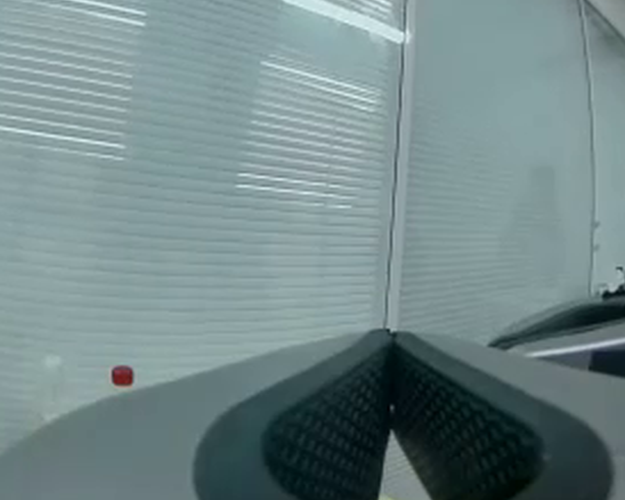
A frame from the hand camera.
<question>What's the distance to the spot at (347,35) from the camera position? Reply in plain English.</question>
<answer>The z-distance from the camera to the spot at (347,35) is 713 mm.</answer>
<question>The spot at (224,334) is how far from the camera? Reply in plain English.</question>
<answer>The spot at (224,334) appears at a camera distance of 729 mm.</answer>
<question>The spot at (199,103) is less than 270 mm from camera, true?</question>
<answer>no</answer>
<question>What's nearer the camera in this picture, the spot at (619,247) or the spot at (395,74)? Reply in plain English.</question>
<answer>In the depth comparison of the spot at (619,247) and the spot at (395,74), the closer one is the spot at (395,74).</answer>
